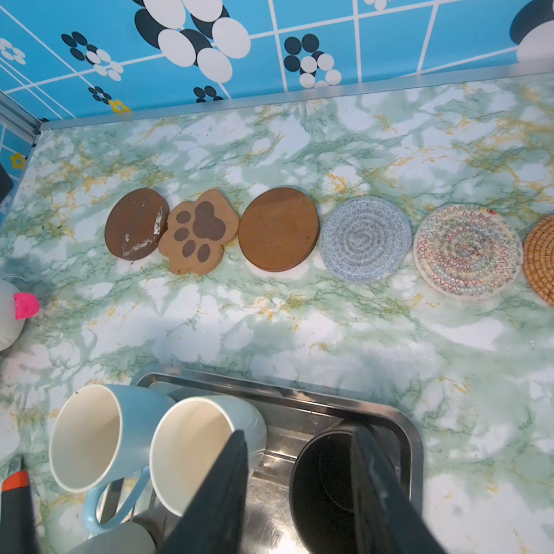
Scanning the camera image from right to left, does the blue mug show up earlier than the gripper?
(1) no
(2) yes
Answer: 1
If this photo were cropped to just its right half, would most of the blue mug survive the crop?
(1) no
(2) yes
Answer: 1
